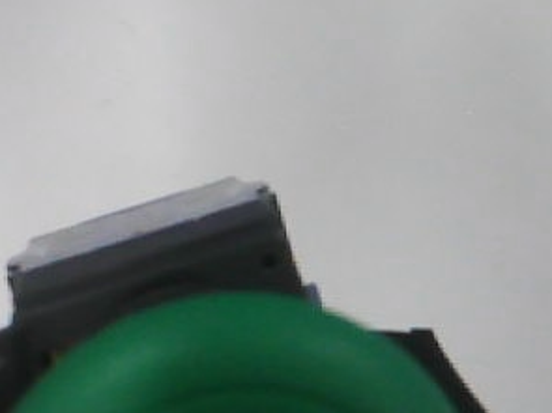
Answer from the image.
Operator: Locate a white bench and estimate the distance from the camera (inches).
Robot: x=356, y=36, 17.5 inches
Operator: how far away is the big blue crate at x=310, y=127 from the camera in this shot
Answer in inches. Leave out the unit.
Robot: No big blue crate visible
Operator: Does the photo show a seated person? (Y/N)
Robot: N
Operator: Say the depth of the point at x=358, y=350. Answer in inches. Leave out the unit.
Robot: 3.2
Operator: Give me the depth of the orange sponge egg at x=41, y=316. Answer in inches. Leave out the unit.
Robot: No orange sponge egg visible
